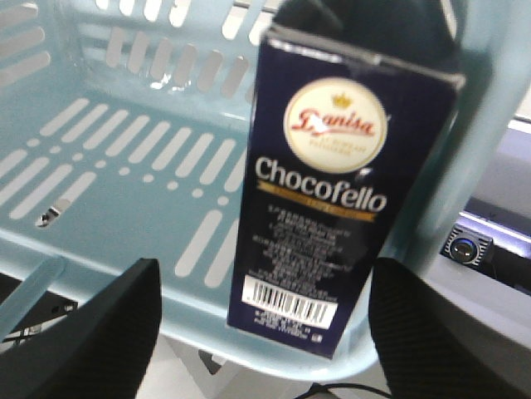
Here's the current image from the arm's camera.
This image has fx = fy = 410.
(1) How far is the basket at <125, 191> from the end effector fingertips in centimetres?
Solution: 16.9 centimeters.
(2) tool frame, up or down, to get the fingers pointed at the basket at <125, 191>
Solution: Down.
